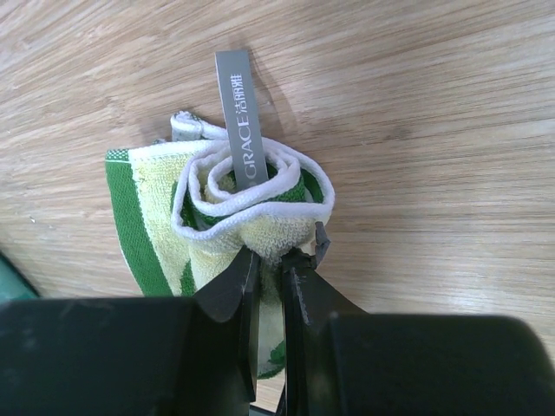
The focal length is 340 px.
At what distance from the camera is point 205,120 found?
0.152m

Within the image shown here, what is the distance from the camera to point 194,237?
0.126 metres

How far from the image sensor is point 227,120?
128 mm

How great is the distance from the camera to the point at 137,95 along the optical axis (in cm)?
16.2

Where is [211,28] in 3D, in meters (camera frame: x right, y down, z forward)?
(-0.026, -0.068, 0.127)

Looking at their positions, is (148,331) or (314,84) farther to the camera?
(314,84)

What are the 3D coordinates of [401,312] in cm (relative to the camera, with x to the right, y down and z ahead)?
(6.0, 5.1, 16.4)

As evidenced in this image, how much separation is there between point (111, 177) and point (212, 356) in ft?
0.431

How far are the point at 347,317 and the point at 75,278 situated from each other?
37.0 centimetres

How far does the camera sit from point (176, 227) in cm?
12.8

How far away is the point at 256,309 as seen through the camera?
0.098m

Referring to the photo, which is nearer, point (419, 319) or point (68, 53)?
point (419, 319)

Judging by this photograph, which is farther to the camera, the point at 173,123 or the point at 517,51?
the point at 173,123

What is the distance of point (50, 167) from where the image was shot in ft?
0.775

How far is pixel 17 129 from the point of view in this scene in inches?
8.96

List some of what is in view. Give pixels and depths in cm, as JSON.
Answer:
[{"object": "grey label", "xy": [238, 113], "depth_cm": 12.7}]

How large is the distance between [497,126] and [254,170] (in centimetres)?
8.0

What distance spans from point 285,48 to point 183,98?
0.183 ft
